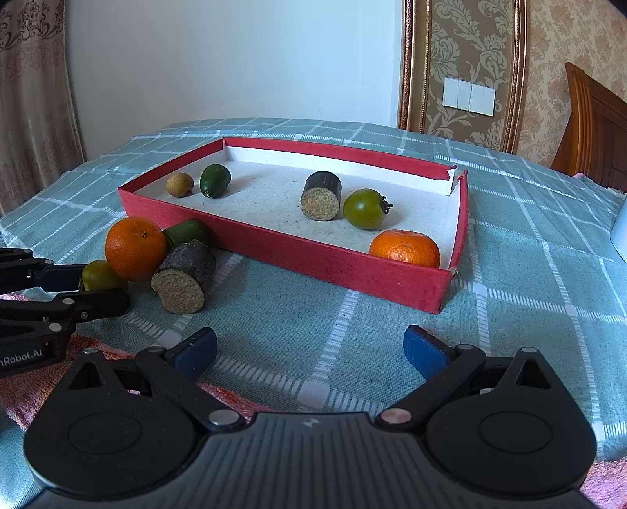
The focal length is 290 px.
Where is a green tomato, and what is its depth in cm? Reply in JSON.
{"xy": [365, 208], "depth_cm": 22.7}
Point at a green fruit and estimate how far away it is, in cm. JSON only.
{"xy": [187, 232], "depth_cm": 19.2}
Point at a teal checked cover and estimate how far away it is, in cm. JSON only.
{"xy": [529, 235], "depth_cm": 24.4}
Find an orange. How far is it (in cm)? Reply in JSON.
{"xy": [405, 249], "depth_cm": 16.7}
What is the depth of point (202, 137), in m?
0.535
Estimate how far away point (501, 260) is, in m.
0.212
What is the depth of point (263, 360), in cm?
14.6
